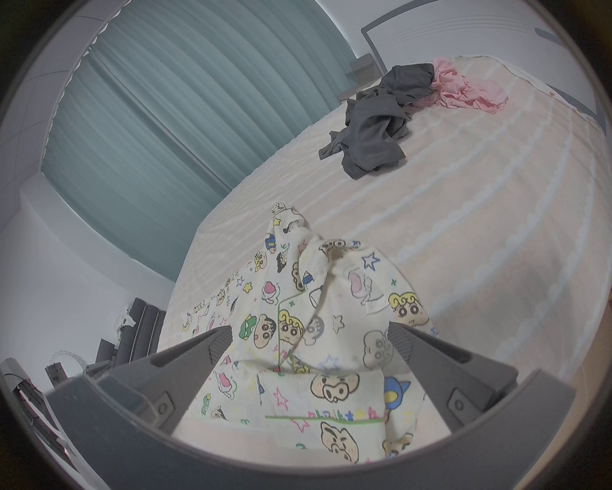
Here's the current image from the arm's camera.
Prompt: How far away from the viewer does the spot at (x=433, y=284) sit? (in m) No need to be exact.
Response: The depth is 0.15 m.

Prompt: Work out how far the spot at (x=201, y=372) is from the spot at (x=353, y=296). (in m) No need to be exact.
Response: Roughly 0.18 m.

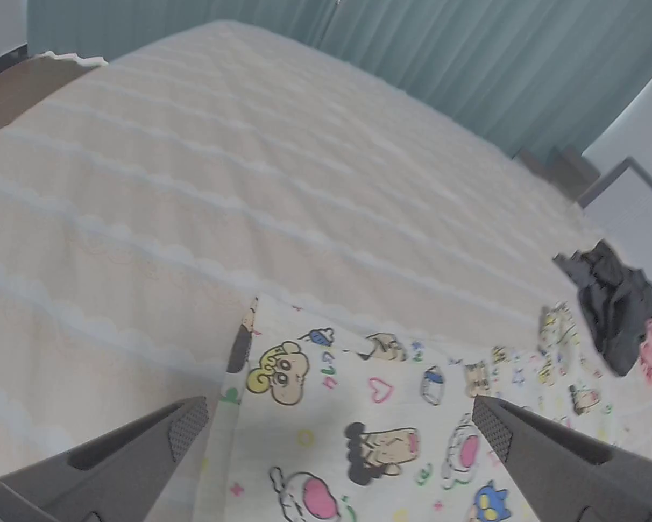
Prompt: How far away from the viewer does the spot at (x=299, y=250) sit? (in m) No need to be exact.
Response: The depth is 0.27 m.

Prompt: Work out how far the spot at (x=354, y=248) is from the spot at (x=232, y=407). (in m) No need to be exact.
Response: Roughly 0.20 m.

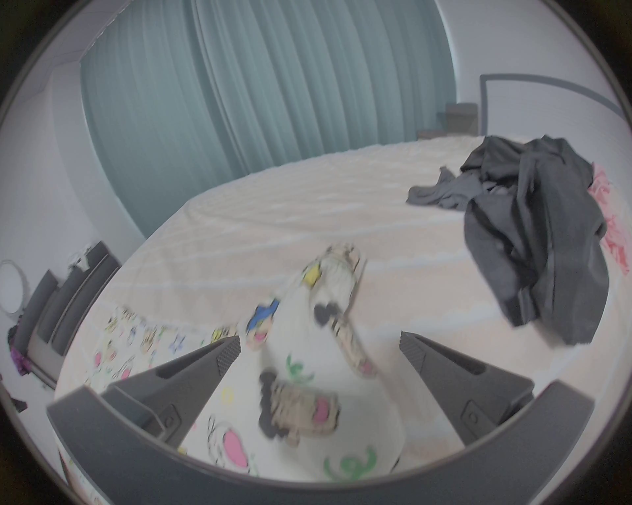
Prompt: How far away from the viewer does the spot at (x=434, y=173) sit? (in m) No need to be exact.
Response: The depth is 0.34 m.

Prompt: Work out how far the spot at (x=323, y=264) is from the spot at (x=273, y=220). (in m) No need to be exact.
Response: Roughly 0.23 m.

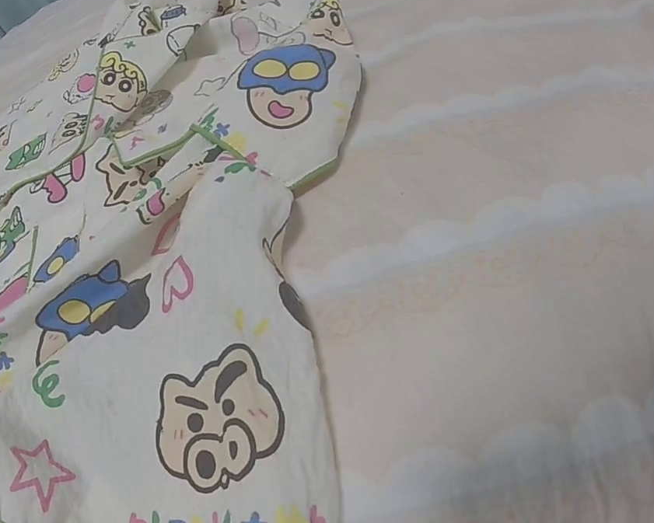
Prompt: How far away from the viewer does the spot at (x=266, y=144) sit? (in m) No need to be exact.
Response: The depth is 0.18 m.

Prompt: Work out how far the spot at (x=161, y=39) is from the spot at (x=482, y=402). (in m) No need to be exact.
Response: Roughly 0.29 m.

